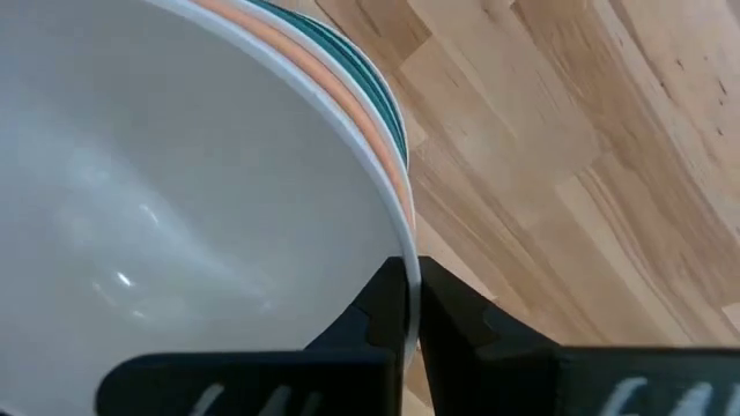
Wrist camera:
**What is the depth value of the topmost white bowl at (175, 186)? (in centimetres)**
It's 13.1 cm away.

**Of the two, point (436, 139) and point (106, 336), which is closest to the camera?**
That would be point (106, 336).

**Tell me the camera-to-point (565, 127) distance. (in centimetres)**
The depth is 25.0 cm.

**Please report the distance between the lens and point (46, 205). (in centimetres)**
Close to 12.3 cm.

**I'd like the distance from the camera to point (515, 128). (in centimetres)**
It's about 25.4 cm away.

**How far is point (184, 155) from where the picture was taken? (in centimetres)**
Roughly 12.5 cm.

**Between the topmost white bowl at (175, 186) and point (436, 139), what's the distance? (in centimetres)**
The distance is about 17.8 cm.

